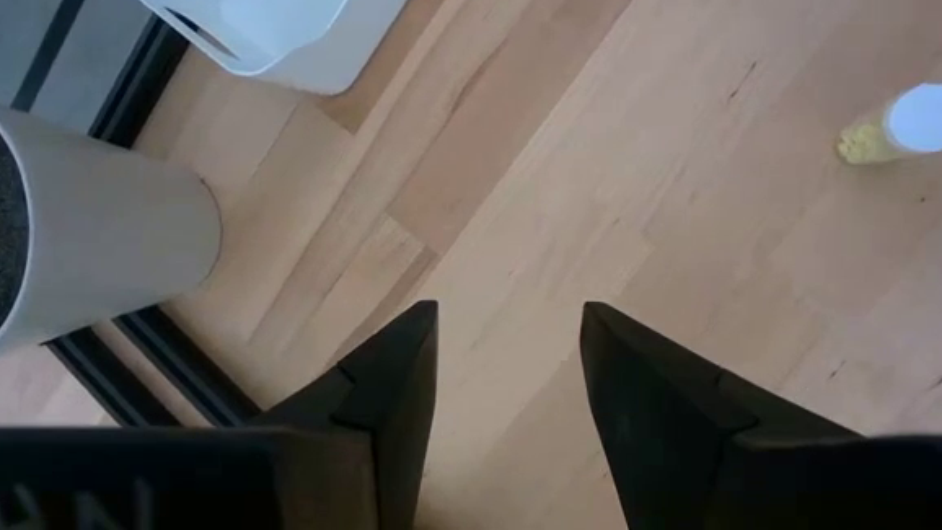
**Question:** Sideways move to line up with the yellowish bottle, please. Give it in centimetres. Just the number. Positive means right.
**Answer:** +17.2

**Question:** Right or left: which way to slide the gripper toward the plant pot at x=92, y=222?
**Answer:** left

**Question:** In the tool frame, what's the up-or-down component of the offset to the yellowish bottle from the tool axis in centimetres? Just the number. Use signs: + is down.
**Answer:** -2.9

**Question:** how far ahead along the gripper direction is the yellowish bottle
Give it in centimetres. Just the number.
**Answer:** 11.4

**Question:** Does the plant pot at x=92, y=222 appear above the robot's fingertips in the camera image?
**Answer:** yes

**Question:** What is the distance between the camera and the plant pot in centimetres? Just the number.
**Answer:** 26.3

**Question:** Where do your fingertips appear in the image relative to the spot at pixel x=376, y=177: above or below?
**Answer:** below

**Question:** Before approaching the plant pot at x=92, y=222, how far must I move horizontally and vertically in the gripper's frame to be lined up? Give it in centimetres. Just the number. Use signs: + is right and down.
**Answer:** -19.7, +2.5

